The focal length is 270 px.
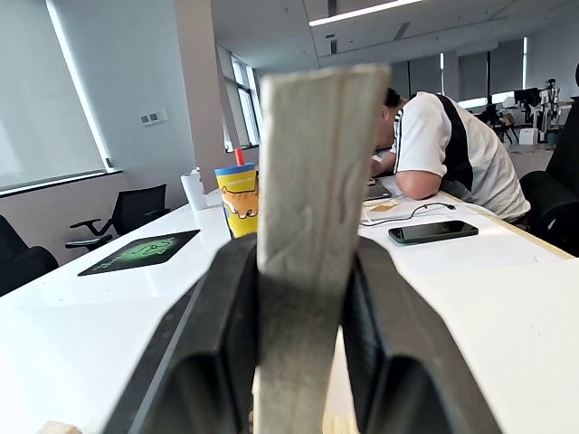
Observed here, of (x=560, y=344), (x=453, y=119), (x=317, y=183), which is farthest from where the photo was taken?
(x=453, y=119)

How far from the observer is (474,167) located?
0.900 metres

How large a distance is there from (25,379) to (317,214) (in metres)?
0.470

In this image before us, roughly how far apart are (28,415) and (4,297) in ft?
1.633

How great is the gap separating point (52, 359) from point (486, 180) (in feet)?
3.751

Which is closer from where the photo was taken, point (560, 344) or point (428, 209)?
point (560, 344)

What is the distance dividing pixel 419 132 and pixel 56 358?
964 mm

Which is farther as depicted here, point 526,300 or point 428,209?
point 428,209

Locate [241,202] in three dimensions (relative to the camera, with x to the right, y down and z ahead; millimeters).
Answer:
(-112, -57, 574)

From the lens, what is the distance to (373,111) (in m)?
0.059

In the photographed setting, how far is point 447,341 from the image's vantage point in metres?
0.056

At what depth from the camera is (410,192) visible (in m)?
0.844

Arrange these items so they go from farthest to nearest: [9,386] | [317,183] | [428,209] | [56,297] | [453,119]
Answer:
[453,119] → [428,209] → [56,297] → [9,386] → [317,183]

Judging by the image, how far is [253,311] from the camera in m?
0.071

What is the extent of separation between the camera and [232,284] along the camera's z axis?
0.212ft

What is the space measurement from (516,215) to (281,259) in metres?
1.080

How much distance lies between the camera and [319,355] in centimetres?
7.8

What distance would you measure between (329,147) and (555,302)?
40.3 cm

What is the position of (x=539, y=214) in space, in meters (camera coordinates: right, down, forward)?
(0.780, -0.048, 0.874)

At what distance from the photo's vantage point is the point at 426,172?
0.814 m

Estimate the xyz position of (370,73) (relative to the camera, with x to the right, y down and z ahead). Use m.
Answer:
(0.016, -0.032, 0.057)

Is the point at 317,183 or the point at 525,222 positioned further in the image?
the point at 525,222

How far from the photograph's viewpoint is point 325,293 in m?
0.070
